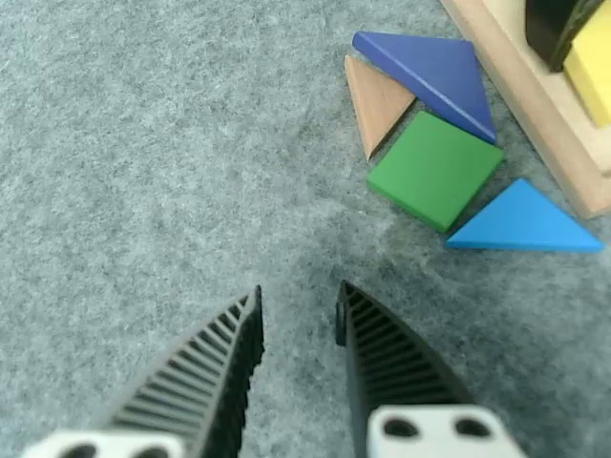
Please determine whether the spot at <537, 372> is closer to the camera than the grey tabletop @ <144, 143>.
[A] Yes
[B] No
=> A
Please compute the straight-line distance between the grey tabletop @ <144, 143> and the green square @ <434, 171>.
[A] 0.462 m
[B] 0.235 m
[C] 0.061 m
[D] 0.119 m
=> D
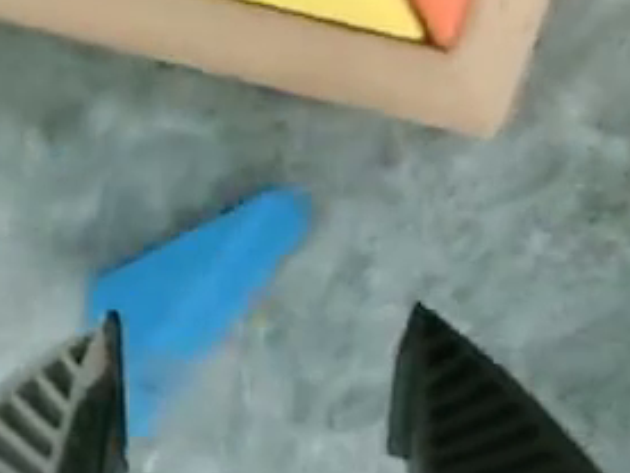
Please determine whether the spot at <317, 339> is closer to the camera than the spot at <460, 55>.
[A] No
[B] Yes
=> A
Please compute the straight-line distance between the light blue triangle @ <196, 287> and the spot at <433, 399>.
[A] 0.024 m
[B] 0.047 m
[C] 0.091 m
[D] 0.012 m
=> B
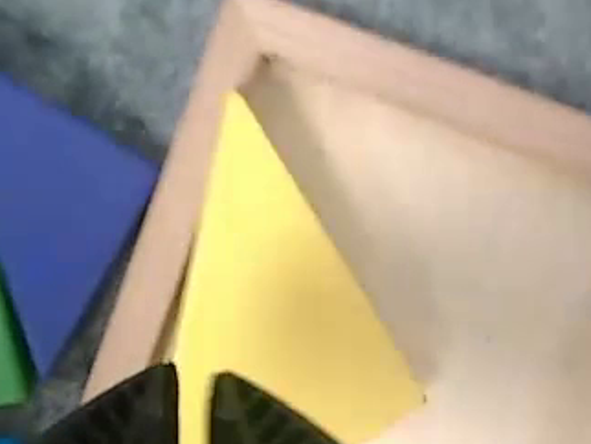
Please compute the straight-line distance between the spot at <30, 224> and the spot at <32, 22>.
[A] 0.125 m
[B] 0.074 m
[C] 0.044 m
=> C
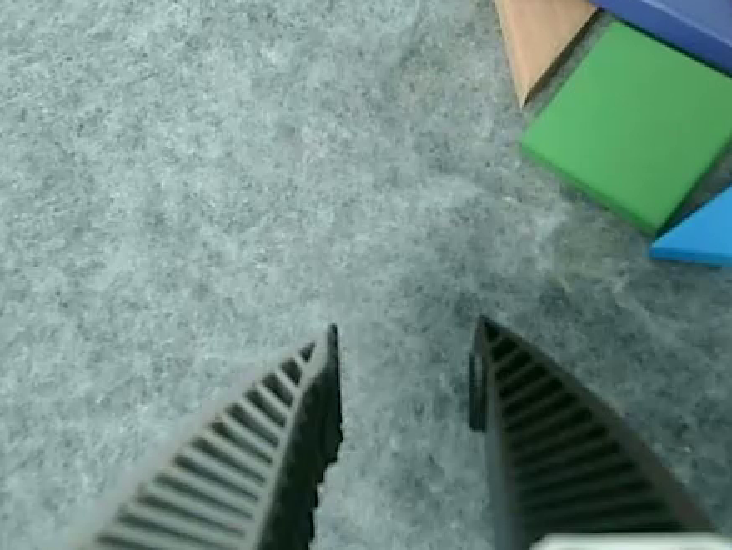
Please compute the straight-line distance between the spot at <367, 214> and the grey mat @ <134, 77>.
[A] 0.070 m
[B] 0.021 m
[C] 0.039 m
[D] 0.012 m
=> A
